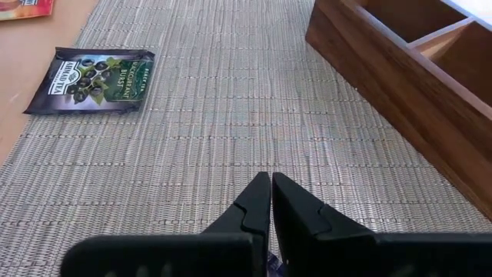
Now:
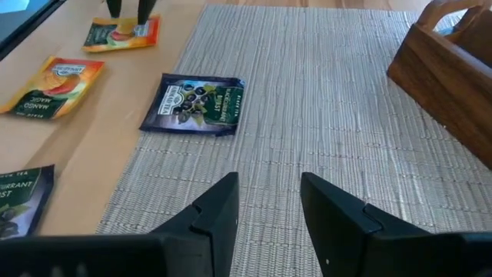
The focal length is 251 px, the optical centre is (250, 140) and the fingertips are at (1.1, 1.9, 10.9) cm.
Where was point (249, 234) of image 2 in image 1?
[152, 215]
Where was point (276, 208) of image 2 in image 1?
[183, 185]
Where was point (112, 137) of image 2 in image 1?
out of view
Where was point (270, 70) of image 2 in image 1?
[184, 40]
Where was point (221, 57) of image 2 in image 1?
[130, 27]
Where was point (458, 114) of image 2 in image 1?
[366, 76]
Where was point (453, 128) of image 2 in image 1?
[363, 90]
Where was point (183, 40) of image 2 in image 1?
[85, 10]
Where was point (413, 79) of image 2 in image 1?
[327, 43]
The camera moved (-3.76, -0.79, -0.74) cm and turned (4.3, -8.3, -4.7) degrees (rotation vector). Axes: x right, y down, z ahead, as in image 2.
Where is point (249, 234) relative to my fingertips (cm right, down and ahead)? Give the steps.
Same point in image 1: (152, 215)
Lens distortion: small
Without the rotation = (152, 215) rotated by (-4.3, 8.3, 4.7) degrees = (184, 225)
Shift in x = 184 - 249 = -65 px
Pixels from centre = 184 - 250 = -66 px
Depth = (focal length * move right - pixels from centre * move ahead) / shift = (251 * (-3.76) - (-66) * (-0.74)) / (-65) = (-943.76 - 48.84) / (-65) = -992.6 / (-65) = 15.3 cm
Right of the camera = (x - centre x) * depth / focal length = (249 - 250) * 15.3 / 251 = -0.1 cm
Down from the camera = (y - centre y) * depth / focal length = (234 - 140) * 15.3 / 251 = 5.7 cm
From the fingertips = (right, down, depth) - fingertips = (-0.1, 5.7, 15.3) - (1.1, 1.9, 10.9) = (-1.2, 3.8, 4.4) cm
Would closing now pinch that exact spot? no
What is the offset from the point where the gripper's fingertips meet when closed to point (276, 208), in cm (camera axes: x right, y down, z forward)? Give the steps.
Same point in image 1: (183, 185)
Lens distortion: small
Without the rotation = (183, 185) rotated by (-4.3, 8.3, 4.7) degrees = (216, 199)
Shift in x = 216 - 276 = -60 px
Pixels from centre = 216 - 250 = -34 px
Depth = (focal length * move right - pixels from centre * move ahead) / shift = (251 * (-3.76) - (-34) * (-0.74)) / (-60) = (-943.76 - 25.16) / (-60) = -968.92 / (-60) = 16.1 cm
Right of the camera = (x - centre x) * depth / focal length = (276 - 250) * 16.1 / 251 = 1.7 cm
Down from the camera = (y - centre y) * depth / focal length = (208 - 140) * 16.1 / 251 = 4.4 cm
From the fingertips = (right, down, depth) - fingertips = (1.7, 4.4, 16.1) - (1.1, 1.9, 10.9) = (0.6, 2.5, 5.2) cm
Would closing now pinch that exact spot? no
